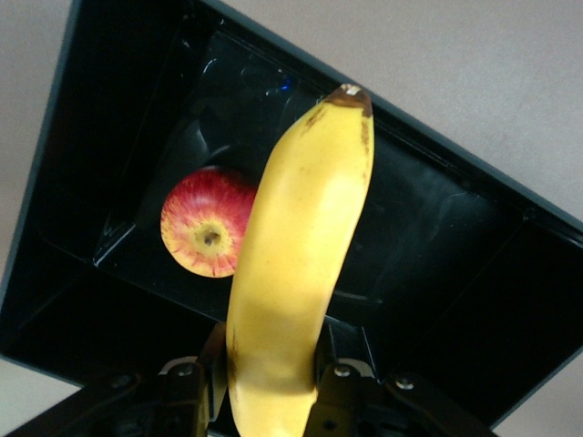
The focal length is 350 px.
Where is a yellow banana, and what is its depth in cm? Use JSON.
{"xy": [296, 273], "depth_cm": 12.1}
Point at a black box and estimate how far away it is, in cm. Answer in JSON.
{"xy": [65, 182], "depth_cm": 19.7}
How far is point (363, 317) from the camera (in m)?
0.32
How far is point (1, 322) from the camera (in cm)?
20.8
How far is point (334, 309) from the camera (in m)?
0.32
